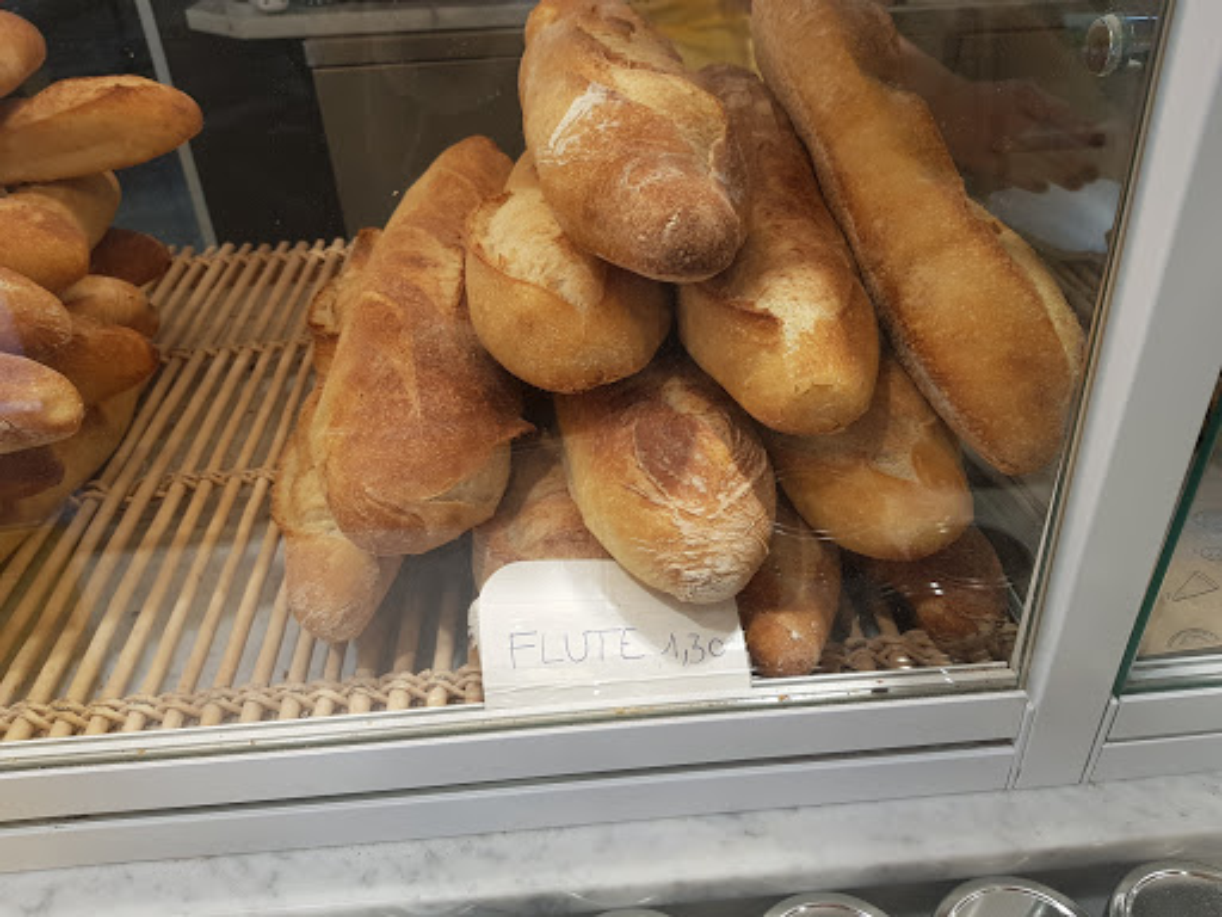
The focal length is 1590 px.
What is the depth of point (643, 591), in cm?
74.4
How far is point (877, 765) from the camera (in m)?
0.761
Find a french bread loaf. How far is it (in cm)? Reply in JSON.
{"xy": [418, 376], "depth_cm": 75.0}
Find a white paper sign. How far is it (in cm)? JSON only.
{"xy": [602, 638], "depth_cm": 73.9}
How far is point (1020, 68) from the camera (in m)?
0.727
